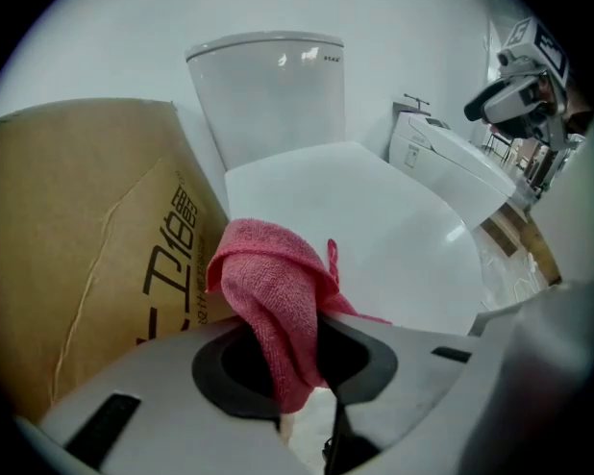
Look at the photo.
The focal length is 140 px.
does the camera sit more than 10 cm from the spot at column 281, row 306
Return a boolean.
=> false
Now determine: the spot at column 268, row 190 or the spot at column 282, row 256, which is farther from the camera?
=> the spot at column 268, row 190
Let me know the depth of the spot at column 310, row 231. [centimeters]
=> 19.3 cm
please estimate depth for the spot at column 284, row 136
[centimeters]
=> 32.5 cm
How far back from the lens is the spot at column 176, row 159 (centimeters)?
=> 26.3 cm
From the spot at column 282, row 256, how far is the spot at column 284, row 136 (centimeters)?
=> 36.2 cm
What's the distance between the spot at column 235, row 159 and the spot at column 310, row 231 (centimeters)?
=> 28.3 cm
